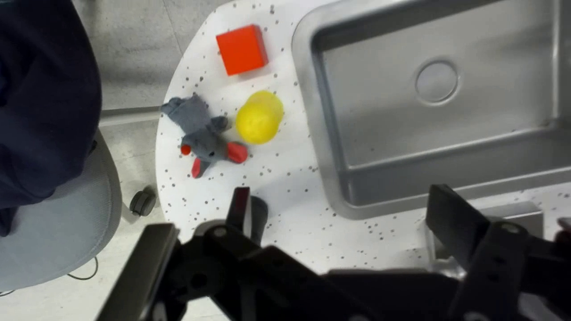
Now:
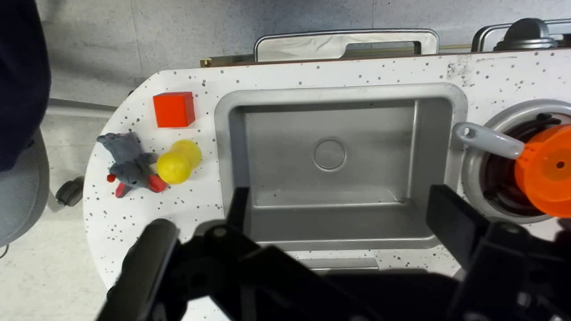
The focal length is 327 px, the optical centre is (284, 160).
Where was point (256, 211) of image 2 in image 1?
[352, 173]
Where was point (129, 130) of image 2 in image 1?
[194, 94]
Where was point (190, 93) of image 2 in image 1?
[258, 27]
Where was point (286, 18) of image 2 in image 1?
out of view
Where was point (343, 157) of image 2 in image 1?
[455, 81]
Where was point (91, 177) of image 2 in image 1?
[162, 161]
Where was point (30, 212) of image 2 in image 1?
[108, 221]
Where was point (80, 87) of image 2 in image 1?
[130, 95]
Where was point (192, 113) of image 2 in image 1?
[264, 52]
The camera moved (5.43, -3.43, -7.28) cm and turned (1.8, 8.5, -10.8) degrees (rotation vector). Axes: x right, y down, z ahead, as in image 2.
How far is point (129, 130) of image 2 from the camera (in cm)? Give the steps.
Same point in image 1: (194, 94)
Lens distortion: small
Without the rotation = (194, 94) rotated by (-1.8, -8.5, 10.8) degrees = (154, 80)
Shift in y = 80 - 130 = -50 px
Pixels from centre = 80 - 160 = -80 px
Depth = (focal length * move down - pixels from centre * move ahead) / shift = (327 * (-3.43) - (-80) * (-7.28)) / (-50) = (-1121.61 - 582.4) / (-50) = -1704.01 / (-50) = 34.1 cm
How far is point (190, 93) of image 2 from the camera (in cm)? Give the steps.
Same point in image 1: (258, 27)
Lens distortion: small
Without the rotation = (258, 27) rotated by (-1.8, -8.5, 10.8) degrees = (234, 30)
Shift in y = 30 - 93 = -63 px
Pixels from centre = 30 - 160 = -130 px
Depth = (focal length * move down - pixels from centre * move ahead) / shift = (327 * (-3.43) - (-130) * (-7.28)) / (-63) = (-1121.61 - 946.4) / (-63) = -2068.01 / (-63) = 32.8 cm
